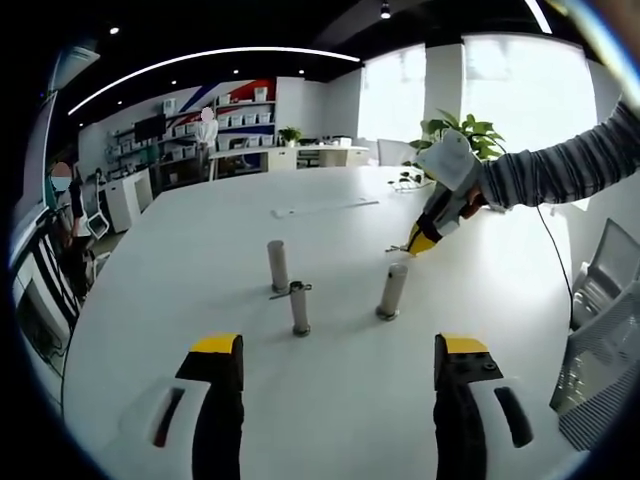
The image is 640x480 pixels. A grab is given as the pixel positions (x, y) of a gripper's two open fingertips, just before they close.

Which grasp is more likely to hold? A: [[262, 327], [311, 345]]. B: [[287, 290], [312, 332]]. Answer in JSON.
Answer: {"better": "B", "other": "misses"}

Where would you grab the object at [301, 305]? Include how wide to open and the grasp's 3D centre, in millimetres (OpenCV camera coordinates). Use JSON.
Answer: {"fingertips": [[285, 333], [310, 290]], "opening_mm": 61, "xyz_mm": [-32, 62, 191]}

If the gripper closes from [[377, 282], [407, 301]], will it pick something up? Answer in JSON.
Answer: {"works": true}

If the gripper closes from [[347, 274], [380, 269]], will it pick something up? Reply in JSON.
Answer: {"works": false, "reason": "misses"}

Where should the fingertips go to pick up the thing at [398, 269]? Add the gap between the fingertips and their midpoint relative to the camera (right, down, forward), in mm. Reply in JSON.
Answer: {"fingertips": [[373, 281], [413, 301]], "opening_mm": 50, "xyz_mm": [64, 50, 216]}

